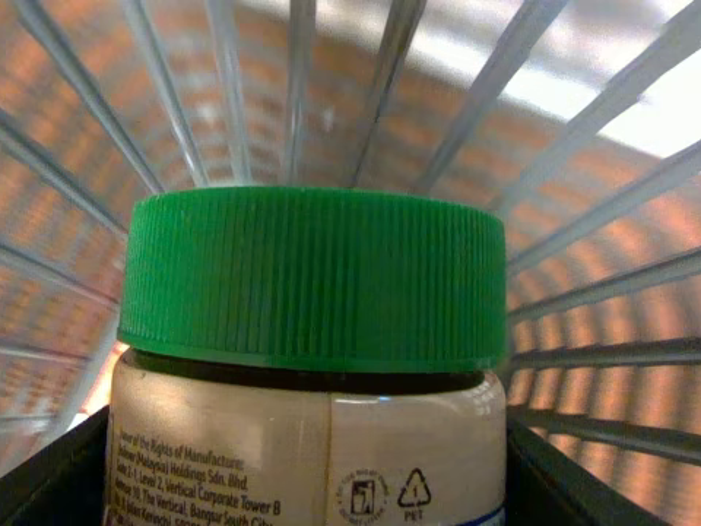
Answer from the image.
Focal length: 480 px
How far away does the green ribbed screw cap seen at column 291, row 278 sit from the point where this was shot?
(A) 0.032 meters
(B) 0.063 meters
(B) 0.063 meters
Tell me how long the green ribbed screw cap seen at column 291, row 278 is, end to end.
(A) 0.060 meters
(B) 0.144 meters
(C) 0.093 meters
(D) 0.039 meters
(A) 0.060 meters
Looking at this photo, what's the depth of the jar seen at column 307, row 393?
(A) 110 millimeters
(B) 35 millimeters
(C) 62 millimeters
(C) 62 millimeters
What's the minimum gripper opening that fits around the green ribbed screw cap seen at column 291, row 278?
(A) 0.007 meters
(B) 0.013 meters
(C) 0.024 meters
(C) 0.024 meters
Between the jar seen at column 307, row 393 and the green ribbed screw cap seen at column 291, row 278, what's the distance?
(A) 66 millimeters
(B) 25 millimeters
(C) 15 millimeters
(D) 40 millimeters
(C) 15 millimeters
